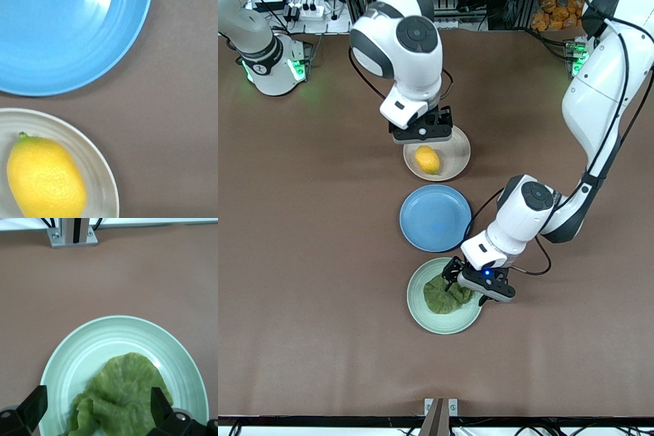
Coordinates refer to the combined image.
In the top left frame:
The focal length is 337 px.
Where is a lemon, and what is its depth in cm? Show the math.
Position in the image: (46, 183)
Opposite edges: (14, 197), (75, 165)
Size in pixels = √((75 − 14)² + (197 − 165)²) = 69 px
Physical size ≈ 5.8 cm
Depth = focal length × physical size ÷ size in pixels = 337 × 5.8 ÷ 69 = 28.3 cm
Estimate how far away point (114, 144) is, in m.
0.328
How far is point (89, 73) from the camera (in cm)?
29.2
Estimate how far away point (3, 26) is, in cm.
29.8
